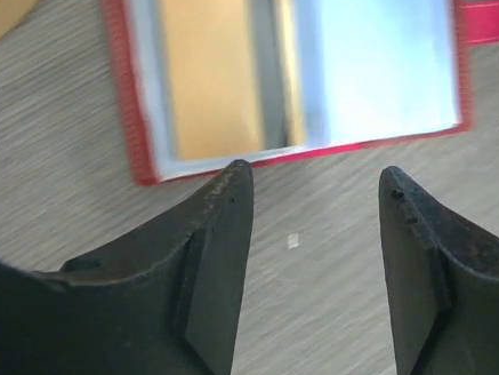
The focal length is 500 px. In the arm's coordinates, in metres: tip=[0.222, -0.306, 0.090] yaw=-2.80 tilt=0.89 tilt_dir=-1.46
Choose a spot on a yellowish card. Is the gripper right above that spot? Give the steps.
Yellowish card: pixel (204, 50)
Where the gripper would land: (274, 155)
Gap right in the image ≈ -0.029 m
Gap up in the image ≈ 0.043 m
Image right, in the arm's axes = (cos(yaw), sin(yaw)) = (cos(-2.80), sin(-2.80)) = (-0.942, -0.335)
Image up, in the arm's axes = (-sin(yaw), cos(yaw)) = (0.335, -0.942)
Move = gap right × image right + gap up × image up = -0.029 × (-0.942, -0.335) + 0.043 × (0.335, -0.942) = (0.042, -0.031) m
Target = tip + move = (0.222, -0.306) + (0.042, -0.031) = (0.264, -0.337) m
Length of the move = √(0.042² + (-0.031)²) = 0.052 m
Lined up (within 0.02 m)? 0.052 ≥ 0.02, so no
